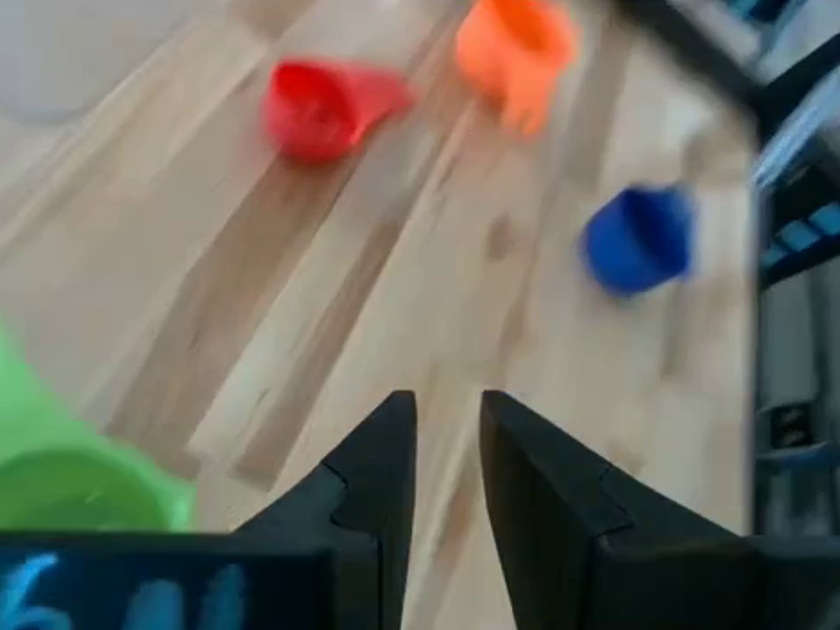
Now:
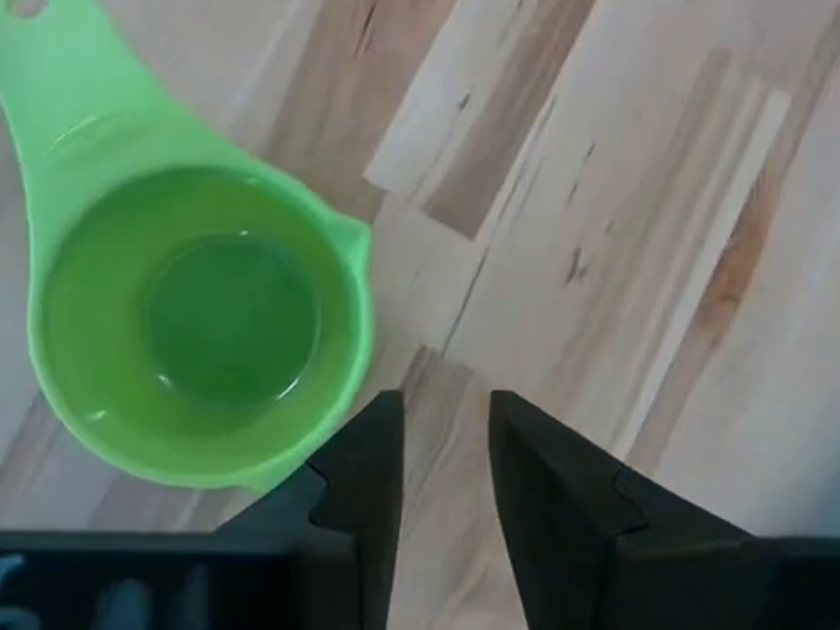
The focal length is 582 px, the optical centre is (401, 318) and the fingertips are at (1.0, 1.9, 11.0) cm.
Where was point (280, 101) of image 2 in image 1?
[124, 395]
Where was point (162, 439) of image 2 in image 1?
out of view
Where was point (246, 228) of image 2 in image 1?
[92, 496]
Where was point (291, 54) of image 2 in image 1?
[135, 363]
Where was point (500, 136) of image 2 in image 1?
[289, 417]
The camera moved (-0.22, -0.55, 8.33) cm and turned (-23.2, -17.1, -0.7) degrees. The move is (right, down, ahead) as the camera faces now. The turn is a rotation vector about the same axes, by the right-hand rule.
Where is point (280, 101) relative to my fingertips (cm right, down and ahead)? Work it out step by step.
In image 1: (124, 395)
Lens distortion: small
With the camera's turn undone = (124, 395) rotated by (23.2, 17.1, 0.7) degrees = (313, 155)
Shift in y = 155 - 101 = 54 px
Pixels from centre = 155 - 318 = -163 px
Depth = (focal length * move down - pixels from centre * move ahead) / shift = (582 * (-0.55) - (-163) * 8.33) / 54 = (-320.1 - (-1357.79)) / 54 = 1037.69 / 54 = 19.2 cm
Right of the camera = (x - centre x) * depth / focal length = (280 - 401) * 19.2 / 582 = -4.0 cm
Down from the camera = (y - centre y) * depth / focal length = (101 - 318) * 19.2 / 582 = -7.2 cm
Offset = (right, down, depth) - fingertips = (-4.0, -7.2, 19.2) - (1.0, 1.9, 11.0) = (-5.0, -9.1, 8.2) cm
Between the fingers? no
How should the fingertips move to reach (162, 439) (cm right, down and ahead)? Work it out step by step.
In image 1: out of view, so can't triangulate
Depth by eye ≈ 15.2 cm
Right of the camera = (x - centre x) * depth / focal length = (162 - 401) * 15.2 / 582 = -6.2 cm
Down from the camera = (y - centre y) * depth / focal length = (439 - 318) * 15.2 / 582 = 3.2 cm
Offset = (right, down, depth) - fingertips = (-6.2, 3.2, 15.2) - (1.0, 1.9, 11.0) = (-7.2, 1.3, 4.2) cm
Between the fingers? no
